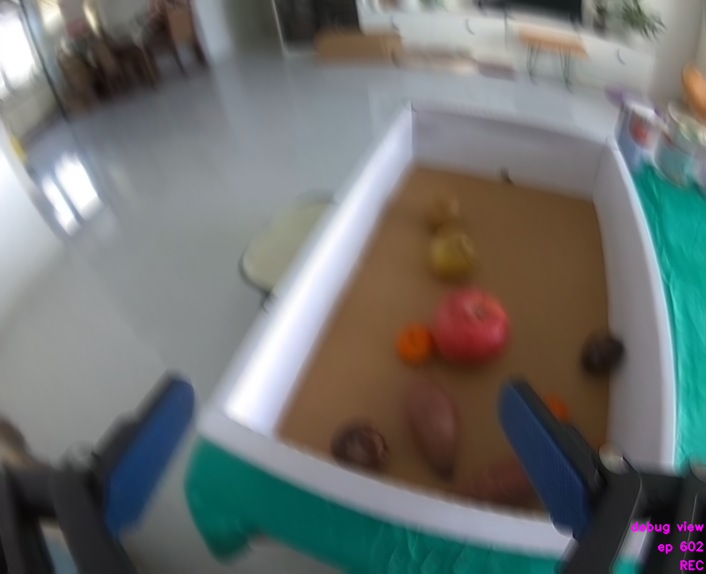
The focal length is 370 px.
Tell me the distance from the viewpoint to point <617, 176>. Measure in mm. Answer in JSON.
{"value_mm": 345}
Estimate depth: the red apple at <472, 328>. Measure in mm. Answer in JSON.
{"value_mm": 286}
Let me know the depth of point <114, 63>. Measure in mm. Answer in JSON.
{"value_mm": 2802}
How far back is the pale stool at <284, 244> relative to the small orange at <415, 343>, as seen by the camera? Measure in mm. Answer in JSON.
{"value_mm": 629}
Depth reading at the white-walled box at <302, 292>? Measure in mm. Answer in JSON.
{"value_mm": 286}
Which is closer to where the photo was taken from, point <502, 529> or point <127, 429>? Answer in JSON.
{"value": "point <127, 429>"}
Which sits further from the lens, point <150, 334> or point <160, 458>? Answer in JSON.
{"value": "point <150, 334>"}
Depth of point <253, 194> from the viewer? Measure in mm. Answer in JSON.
{"value_mm": 1509}
